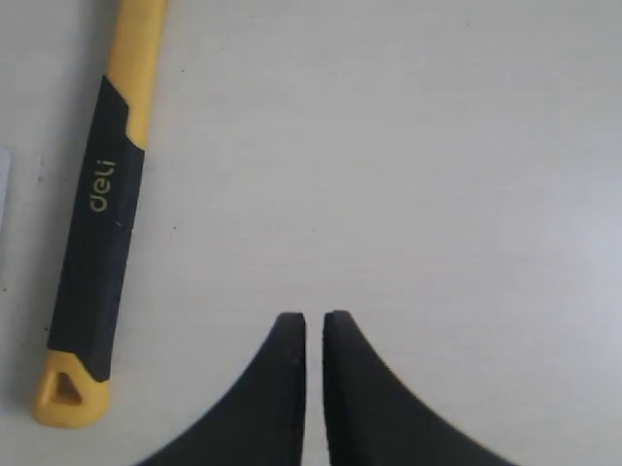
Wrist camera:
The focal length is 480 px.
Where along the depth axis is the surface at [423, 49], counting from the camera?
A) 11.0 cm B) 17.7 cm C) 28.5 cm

C

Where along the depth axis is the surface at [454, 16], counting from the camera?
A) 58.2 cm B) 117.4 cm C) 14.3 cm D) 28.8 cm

D

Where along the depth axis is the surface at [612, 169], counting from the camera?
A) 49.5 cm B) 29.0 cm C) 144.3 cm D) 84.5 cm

B

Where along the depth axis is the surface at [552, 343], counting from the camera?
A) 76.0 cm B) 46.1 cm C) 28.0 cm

C

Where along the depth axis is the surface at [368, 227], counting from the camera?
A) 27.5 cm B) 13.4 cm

A

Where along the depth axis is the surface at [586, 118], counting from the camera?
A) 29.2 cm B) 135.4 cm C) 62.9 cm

A

